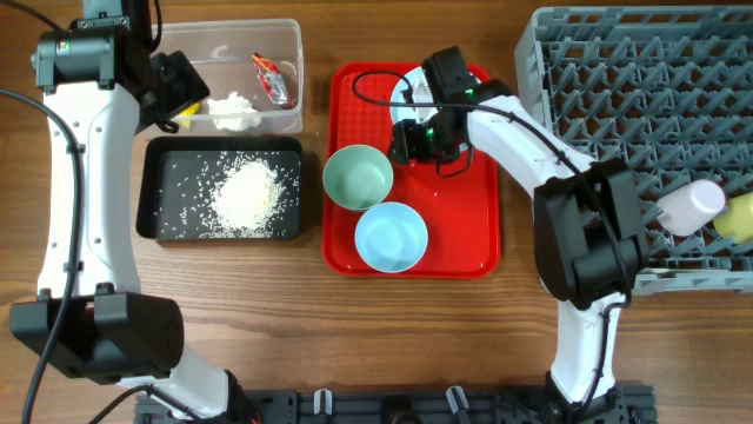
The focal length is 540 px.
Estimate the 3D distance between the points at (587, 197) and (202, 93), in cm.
47.0
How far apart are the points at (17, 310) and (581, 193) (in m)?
0.504
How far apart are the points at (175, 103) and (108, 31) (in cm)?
18.6
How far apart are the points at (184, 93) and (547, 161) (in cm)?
42.9
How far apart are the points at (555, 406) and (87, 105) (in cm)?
63.6
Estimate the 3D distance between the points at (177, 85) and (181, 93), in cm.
1.1
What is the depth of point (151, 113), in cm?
61.0
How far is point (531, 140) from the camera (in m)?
0.577
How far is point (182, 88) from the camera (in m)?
0.648
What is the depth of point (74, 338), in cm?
45.9
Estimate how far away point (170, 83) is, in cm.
64.4
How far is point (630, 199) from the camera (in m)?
0.513
